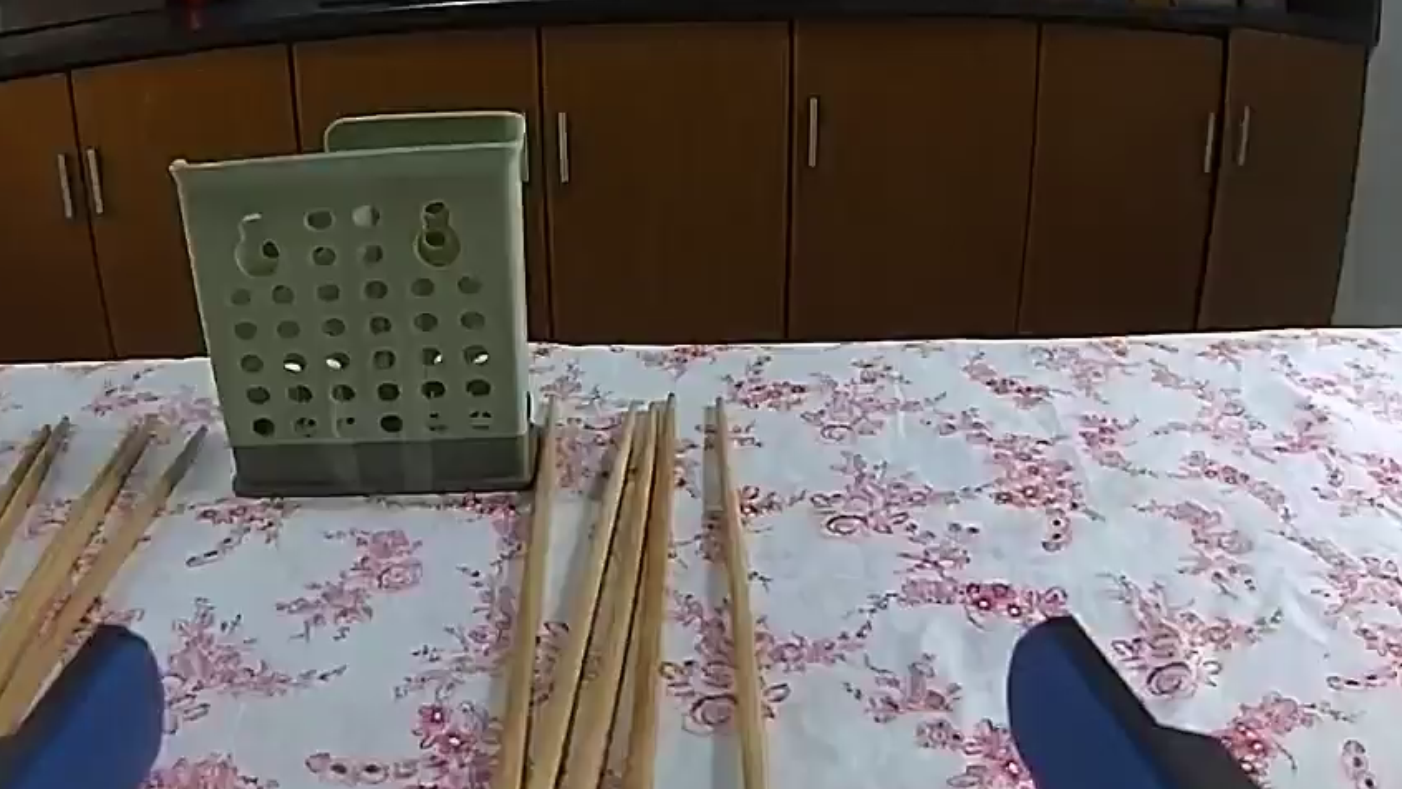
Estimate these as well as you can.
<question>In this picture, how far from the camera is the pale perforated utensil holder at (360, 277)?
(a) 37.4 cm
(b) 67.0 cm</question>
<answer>a</answer>
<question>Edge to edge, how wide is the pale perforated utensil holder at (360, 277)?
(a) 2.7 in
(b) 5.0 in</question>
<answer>b</answer>
